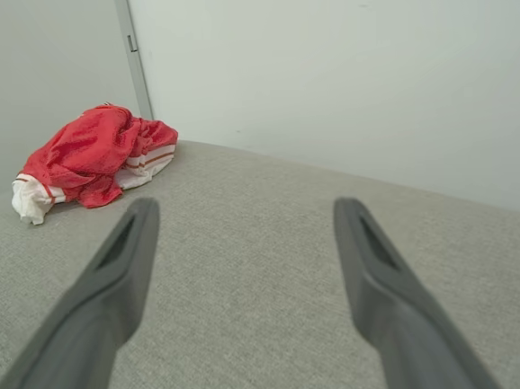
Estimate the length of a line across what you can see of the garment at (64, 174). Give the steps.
Actual size ≈ 19.3 cm
Edges: (10, 203), (163, 122)
Size in the image = √((163 - 10)² + (203 - 122)²) = 173 px
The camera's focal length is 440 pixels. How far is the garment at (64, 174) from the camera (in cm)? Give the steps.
Depth = focal length × actual size / size in the image = 440 × 19.3 / 173 = 49.1 cm
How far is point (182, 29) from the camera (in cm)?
86.2
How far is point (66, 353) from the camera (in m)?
0.068
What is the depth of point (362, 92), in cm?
65.0
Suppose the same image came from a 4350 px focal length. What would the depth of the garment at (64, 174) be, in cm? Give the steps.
Depth = focal length × actual size / size in the image = 4350 × 19.3 / 173 = 485.3 cm
